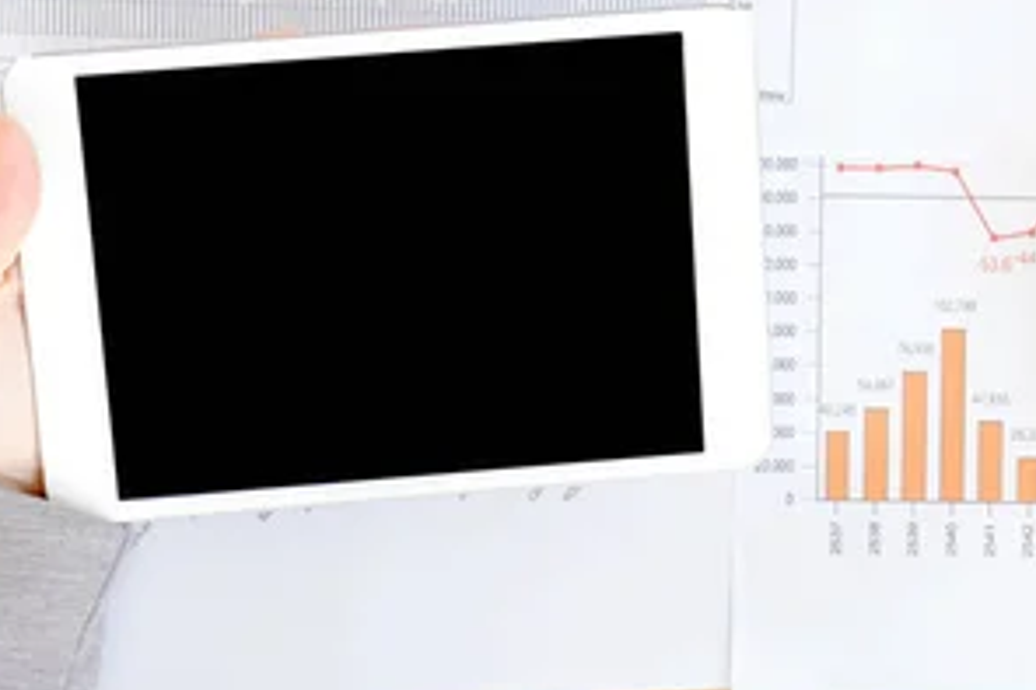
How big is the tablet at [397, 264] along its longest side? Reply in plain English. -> That's around 19.5 centimeters.
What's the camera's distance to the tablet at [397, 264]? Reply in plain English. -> The depth is 74.8 centimeters.
